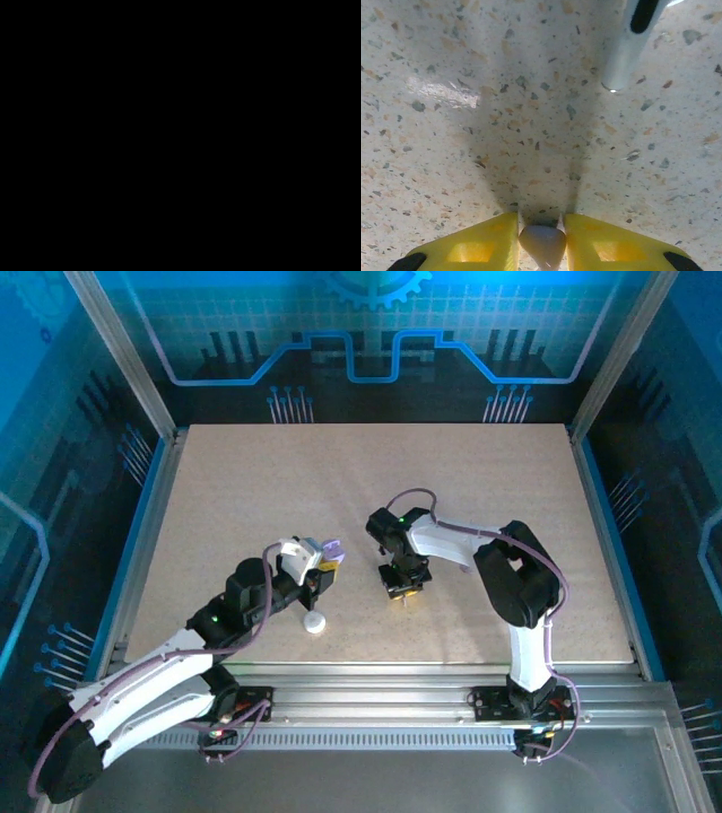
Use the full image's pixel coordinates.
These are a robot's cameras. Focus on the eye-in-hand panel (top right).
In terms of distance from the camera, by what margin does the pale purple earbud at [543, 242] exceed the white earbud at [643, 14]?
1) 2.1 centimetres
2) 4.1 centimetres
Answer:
2) 4.1 centimetres
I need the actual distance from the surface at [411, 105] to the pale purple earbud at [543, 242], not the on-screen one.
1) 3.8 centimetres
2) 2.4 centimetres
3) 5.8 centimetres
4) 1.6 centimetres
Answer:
3) 5.8 centimetres
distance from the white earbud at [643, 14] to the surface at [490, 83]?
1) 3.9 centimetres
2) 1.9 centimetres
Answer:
1) 3.9 centimetres
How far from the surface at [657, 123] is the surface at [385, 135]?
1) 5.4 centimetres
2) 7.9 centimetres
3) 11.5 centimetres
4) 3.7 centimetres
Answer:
2) 7.9 centimetres
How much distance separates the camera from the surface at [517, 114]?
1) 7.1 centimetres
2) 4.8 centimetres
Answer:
1) 7.1 centimetres
